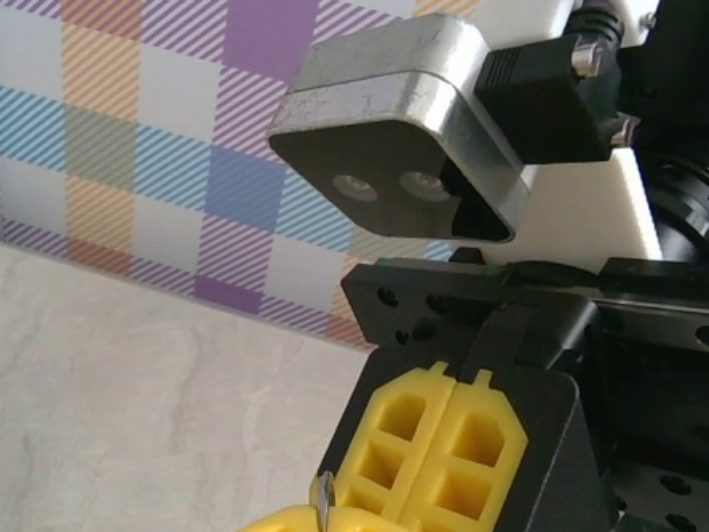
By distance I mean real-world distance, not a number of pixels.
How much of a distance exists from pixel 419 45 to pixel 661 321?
7.6 centimetres

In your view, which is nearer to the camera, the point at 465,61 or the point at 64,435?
the point at 465,61

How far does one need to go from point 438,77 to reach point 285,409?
1.773 feet

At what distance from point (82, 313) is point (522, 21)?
63.6cm

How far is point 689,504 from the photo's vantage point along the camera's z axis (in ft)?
0.48

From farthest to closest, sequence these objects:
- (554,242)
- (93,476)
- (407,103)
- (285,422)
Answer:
(285,422) → (93,476) → (554,242) → (407,103)

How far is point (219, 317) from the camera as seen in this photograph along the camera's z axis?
0.70 m

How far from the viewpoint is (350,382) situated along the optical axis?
0.67 meters

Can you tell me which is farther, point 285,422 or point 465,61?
point 285,422

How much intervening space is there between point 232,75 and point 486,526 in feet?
2.01

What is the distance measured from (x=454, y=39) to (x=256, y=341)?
0.60 m

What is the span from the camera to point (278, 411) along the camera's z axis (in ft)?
1.99

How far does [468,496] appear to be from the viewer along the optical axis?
0.400 feet

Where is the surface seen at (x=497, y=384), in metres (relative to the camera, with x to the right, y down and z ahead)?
(0.029, 0.024, 0.129)

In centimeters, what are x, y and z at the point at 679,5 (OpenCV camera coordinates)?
(7.7, -6.2, 15.7)

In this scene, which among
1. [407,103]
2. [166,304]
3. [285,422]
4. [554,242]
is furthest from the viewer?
[166,304]

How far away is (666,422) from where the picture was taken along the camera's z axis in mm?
141

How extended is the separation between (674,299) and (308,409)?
51.5 centimetres

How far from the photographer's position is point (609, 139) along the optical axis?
111 mm

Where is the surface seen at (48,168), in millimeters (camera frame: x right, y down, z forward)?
(-368, -117, 741)

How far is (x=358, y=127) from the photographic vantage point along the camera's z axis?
109 mm

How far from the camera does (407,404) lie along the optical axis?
0.459 ft

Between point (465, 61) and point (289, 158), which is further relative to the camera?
point (289, 158)
